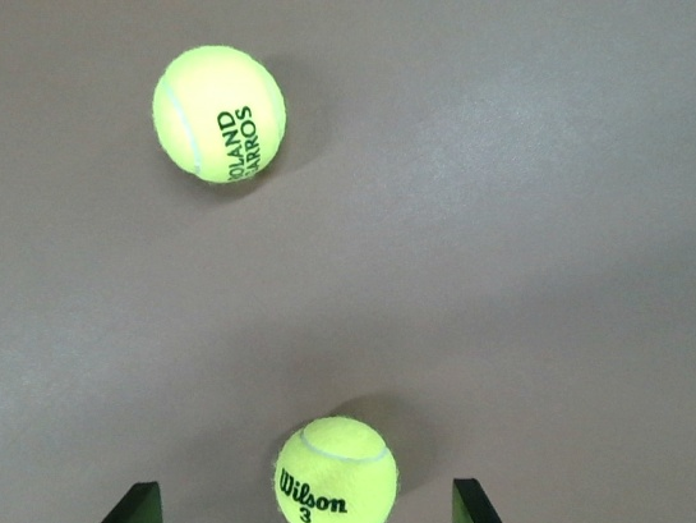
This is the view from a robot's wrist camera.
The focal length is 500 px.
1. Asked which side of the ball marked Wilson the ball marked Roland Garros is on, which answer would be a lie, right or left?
right
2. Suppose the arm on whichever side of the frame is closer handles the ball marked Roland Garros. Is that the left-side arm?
yes
